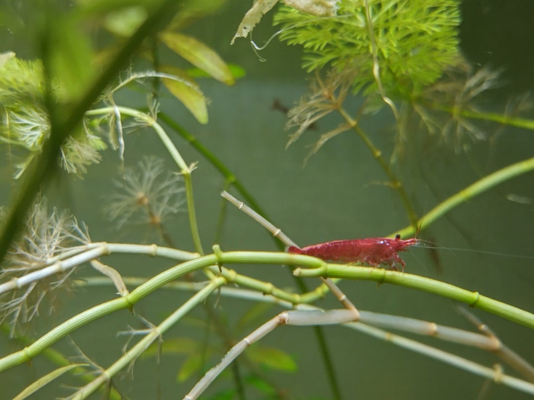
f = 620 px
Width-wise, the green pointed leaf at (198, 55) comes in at 5mm.
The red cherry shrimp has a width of 4mm.
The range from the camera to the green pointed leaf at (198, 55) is 128mm.
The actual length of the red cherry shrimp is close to 24mm.
